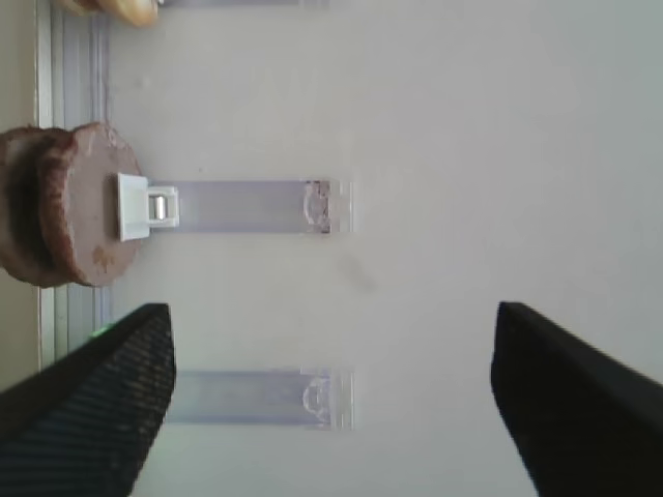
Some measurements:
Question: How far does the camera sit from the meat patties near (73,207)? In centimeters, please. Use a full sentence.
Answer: The meat patties near (73,207) sits 25.4 cm from the camera.

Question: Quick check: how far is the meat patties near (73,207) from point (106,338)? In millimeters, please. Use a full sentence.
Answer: As the crow flies, the meat patties near (73,207) to point (106,338) is 181 mm.

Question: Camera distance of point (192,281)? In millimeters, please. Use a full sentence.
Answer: The camera is separated from point (192,281) by 342 mm.

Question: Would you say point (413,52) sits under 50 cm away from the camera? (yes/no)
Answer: Yes

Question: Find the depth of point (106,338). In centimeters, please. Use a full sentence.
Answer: From the lens, point (106,338) is about 9.9 cm away.

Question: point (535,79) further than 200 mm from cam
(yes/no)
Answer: Yes

